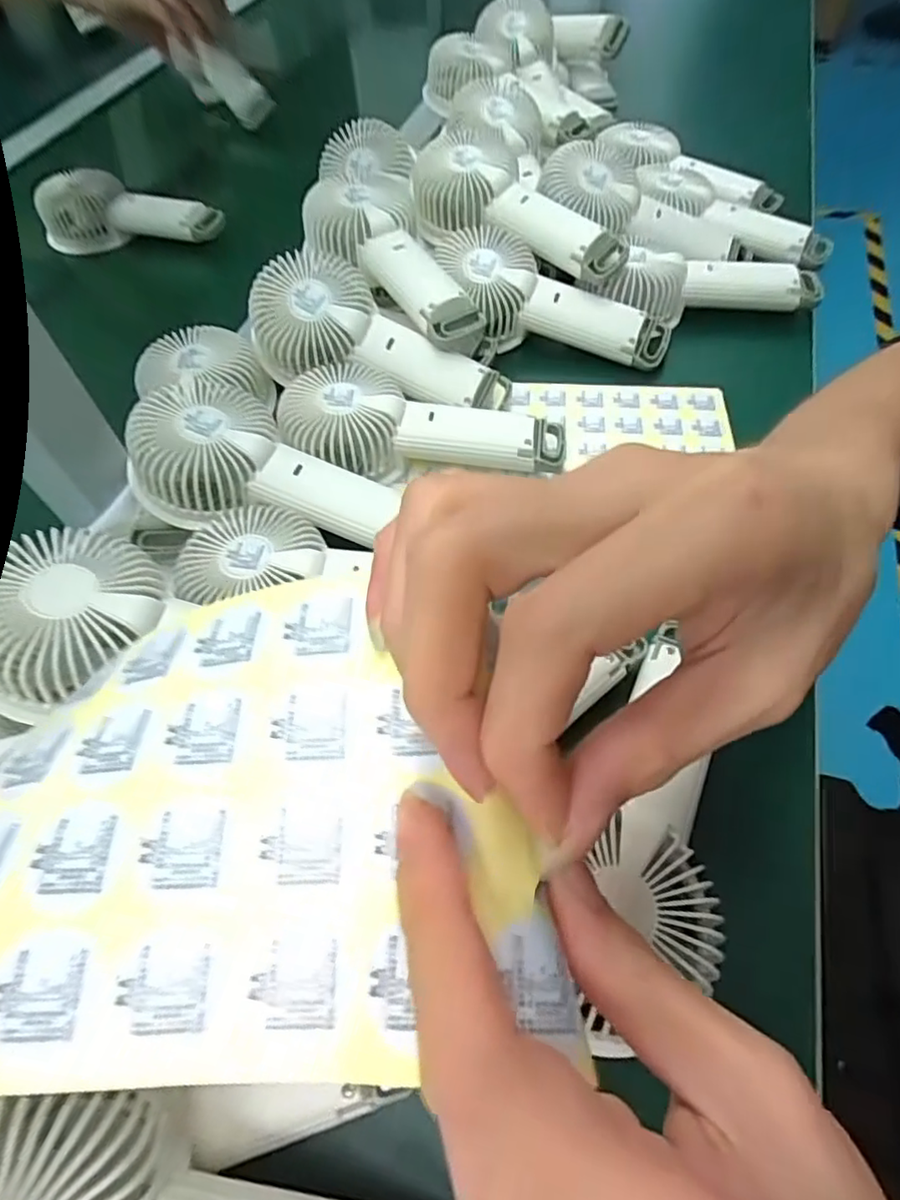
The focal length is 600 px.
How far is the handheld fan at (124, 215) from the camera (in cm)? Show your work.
Edge pixels: (44, 232), (223, 212)
Real size ≈ 17.1 cm
Apparent size = √((223 - 44)² + (232 - 212)²) = 180 px
Distance from the camera = focal length × real size / apparent size = 600 × 17.1 / 180 = 57.0 cm
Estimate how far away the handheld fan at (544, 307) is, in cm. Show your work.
Edge pixels: (437, 243), (650, 370)
Real size ≈ 18.8 cm
Apparent size = √((650 - 437)² + (370 - 243)²) = 248 px
Distance from the camera = focal length × real size / apparent size = 600 × 18.8 / 248 = 45.5 cm
